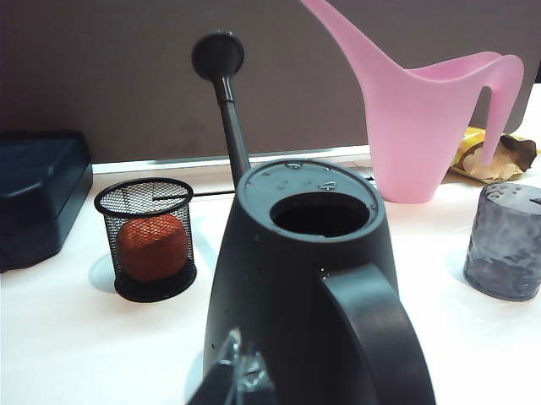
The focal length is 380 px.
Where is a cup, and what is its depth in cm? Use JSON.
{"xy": [502, 267], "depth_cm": 37.7}
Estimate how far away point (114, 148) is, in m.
0.656
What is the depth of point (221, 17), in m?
0.600
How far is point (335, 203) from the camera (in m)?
0.215
